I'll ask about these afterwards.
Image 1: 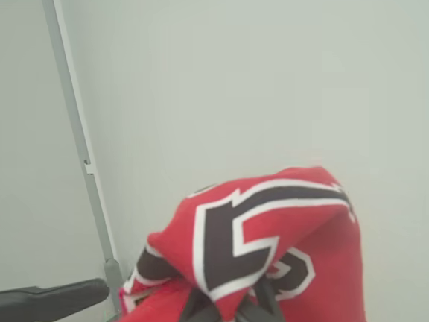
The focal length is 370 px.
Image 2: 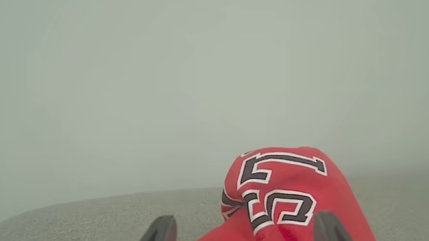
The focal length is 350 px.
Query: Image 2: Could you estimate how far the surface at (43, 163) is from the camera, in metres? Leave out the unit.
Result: 0.512
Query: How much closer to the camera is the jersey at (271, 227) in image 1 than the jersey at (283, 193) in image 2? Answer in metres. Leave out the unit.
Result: 0.105
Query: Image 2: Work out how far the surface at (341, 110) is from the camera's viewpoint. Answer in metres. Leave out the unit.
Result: 0.623
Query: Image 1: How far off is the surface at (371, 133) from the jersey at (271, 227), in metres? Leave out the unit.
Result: 0.525
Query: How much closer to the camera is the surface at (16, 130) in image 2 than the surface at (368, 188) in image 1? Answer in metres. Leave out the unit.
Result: 0.094
